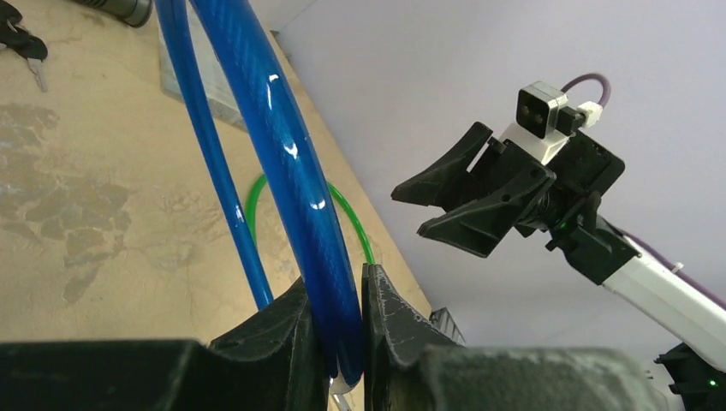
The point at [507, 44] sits 68 cm from the camera.
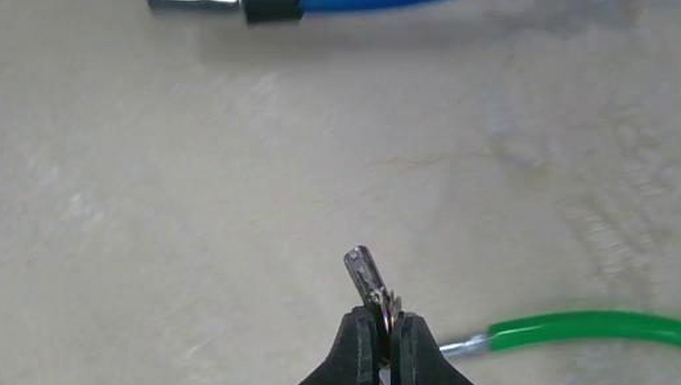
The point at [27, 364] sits 28 cm from the camera.
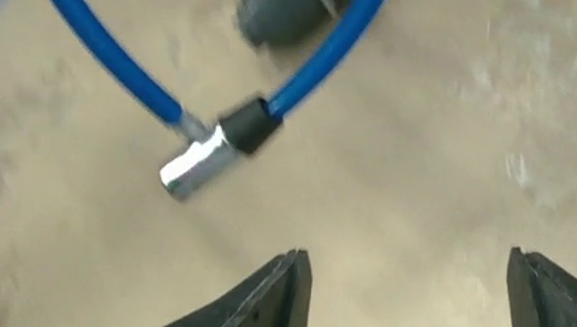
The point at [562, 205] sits 33 cm from the camera.
